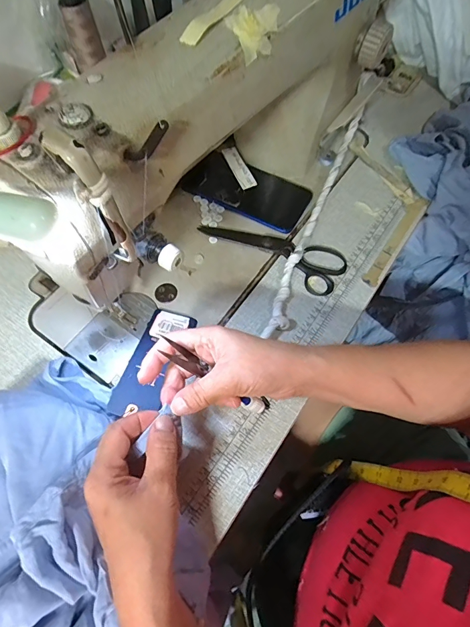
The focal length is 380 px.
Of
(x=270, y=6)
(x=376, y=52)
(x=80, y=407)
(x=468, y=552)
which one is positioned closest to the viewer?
(x=468, y=552)

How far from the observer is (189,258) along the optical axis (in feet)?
1.45

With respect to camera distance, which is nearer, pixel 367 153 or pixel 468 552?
pixel 468 552

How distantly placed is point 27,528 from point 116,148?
26.6 cm

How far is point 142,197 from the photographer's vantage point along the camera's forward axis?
0.829ft

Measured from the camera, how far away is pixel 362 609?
26.4 centimetres

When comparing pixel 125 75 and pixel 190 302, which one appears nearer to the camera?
pixel 125 75

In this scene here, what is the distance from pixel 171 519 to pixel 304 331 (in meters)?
0.22

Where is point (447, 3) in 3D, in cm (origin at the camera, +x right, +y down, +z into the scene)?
(29.4, -42.8, 52.5)

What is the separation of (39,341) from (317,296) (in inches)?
11.84

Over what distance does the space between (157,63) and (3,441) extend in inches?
12.09

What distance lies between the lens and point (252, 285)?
16.92 inches

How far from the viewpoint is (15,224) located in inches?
6.99

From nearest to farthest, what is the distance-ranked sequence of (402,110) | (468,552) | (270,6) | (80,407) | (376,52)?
(468,552) < (270,6) < (80,407) < (376,52) < (402,110)

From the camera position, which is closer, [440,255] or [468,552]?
[468,552]

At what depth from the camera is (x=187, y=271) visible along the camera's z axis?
0.43 metres

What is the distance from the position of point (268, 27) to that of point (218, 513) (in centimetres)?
39.2

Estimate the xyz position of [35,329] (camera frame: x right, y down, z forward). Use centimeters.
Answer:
(-21.2, 1.7, 40.3)

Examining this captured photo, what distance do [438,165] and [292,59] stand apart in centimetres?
25.1

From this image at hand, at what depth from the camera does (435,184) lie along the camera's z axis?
471 mm

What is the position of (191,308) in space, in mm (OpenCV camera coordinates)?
(-47, -5, 415)

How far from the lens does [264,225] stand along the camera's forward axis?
18.18 inches

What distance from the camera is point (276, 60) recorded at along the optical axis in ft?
1.01
